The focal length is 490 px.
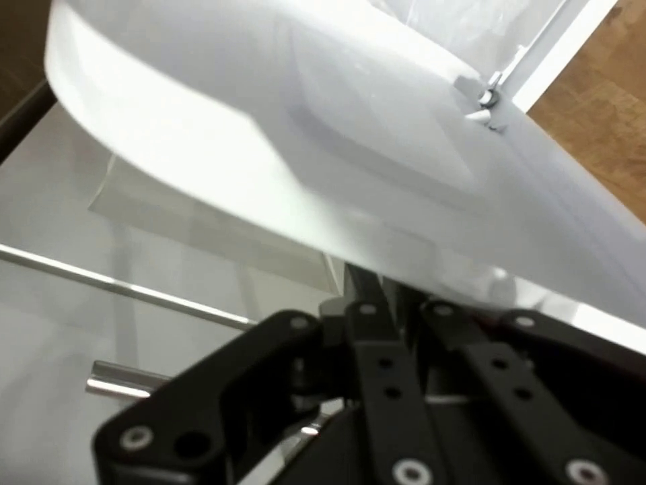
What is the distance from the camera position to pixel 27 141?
330 millimetres

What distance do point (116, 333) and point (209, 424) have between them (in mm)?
175

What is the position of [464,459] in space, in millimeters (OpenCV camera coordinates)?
(24, 36, 84)

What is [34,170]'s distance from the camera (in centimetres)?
30.8

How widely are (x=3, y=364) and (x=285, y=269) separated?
205 millimetres

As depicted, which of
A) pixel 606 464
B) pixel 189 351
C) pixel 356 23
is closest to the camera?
pixel 606 464

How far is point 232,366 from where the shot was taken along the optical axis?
0.103m

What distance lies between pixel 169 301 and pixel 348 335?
188 mm

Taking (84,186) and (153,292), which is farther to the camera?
(84,186)

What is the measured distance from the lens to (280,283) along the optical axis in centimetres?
35.2

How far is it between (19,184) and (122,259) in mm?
81

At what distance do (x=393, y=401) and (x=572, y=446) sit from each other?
2.8 cm

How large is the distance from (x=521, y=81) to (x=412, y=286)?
38.1 centimetres

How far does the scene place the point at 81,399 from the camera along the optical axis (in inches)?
8.06

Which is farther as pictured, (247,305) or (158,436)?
(247,305)

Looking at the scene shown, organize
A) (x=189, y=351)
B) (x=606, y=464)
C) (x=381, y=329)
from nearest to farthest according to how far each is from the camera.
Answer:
(x=606, y=464) → (x=381, y=329) → (x=189, y=351)

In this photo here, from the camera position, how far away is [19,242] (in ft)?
0.832

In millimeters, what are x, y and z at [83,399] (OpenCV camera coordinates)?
(-103, 67, 205)

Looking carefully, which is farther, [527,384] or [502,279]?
[502,279]

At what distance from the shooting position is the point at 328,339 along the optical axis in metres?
0.125

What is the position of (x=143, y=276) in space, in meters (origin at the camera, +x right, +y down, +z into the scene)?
(-0.105, 0.020, 0.283)

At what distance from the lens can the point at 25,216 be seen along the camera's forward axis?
27.2 centimetres

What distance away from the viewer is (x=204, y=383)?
0.097 metres
